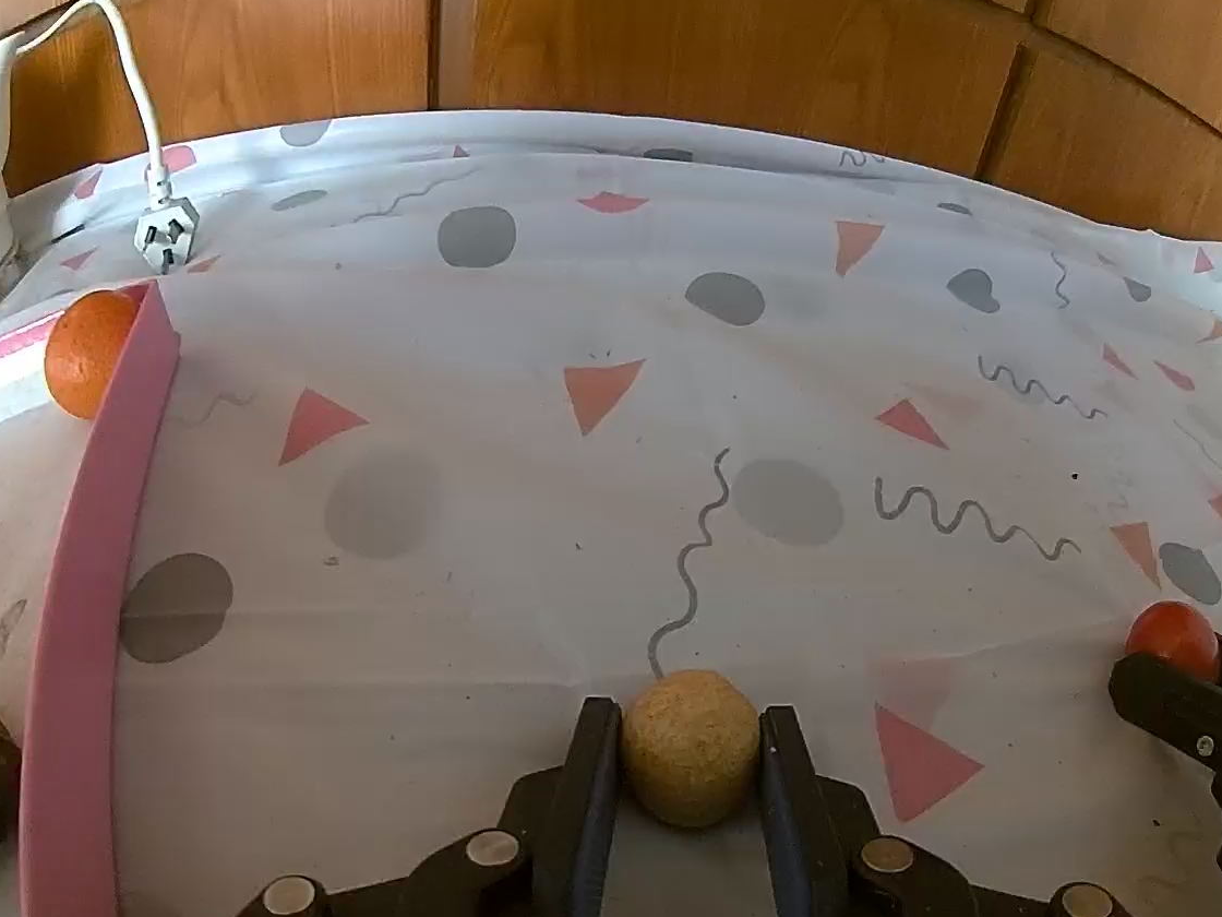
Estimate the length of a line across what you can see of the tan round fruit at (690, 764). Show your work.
Physical span ≈ 2.8 cm
Edge pixels: (690, 669), (690, 828)
Span in the image = 828 - 669 = 159 px
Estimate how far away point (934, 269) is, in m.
0.285
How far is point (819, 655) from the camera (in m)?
0.142
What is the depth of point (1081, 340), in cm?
29.5
